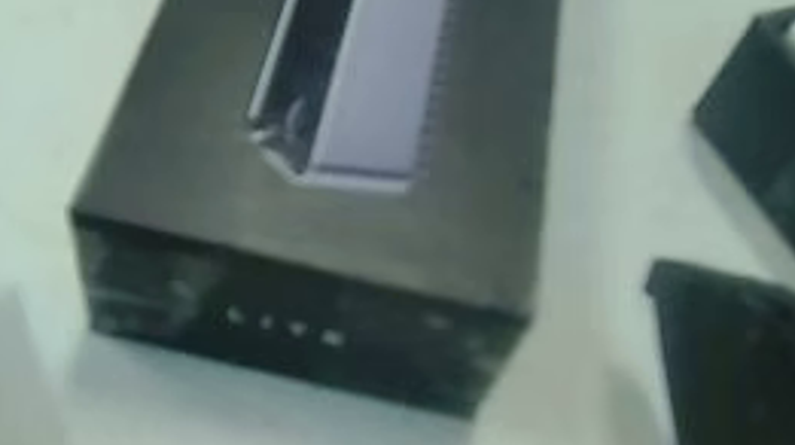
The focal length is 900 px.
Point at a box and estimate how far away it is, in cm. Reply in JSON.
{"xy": [312, 199], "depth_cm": 10.5}
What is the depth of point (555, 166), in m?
0.148
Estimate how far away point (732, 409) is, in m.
0.094
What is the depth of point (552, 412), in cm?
12.5
